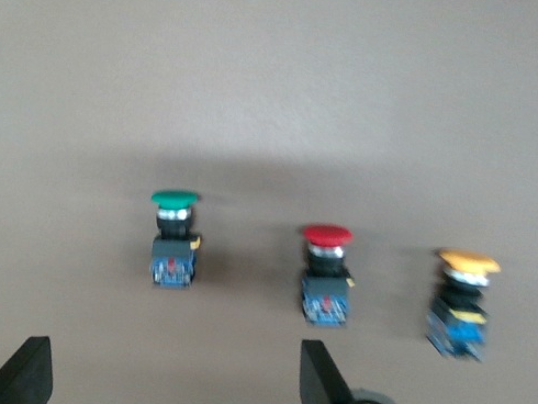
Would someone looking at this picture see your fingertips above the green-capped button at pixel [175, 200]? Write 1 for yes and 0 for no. 0.
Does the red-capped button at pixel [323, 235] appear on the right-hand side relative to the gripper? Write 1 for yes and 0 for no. 1
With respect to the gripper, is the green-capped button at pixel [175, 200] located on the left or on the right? From what I can see, left.
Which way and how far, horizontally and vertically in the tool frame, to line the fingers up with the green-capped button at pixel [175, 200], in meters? It's 0.014 meters to the left and 0.035 meters up in the gripper's frame.
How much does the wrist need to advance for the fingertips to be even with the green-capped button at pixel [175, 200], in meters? 0.187 meters more.
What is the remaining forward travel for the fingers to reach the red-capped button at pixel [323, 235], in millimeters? Close to 176 millimeters.
